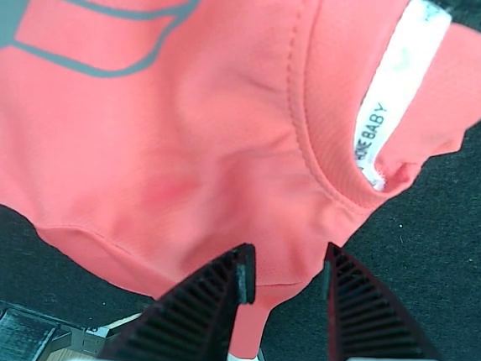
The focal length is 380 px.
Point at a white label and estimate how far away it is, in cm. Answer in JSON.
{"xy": [420, 31], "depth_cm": 9.7}
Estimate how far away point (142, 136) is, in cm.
14.2
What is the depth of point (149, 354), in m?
0.085
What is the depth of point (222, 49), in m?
0.115
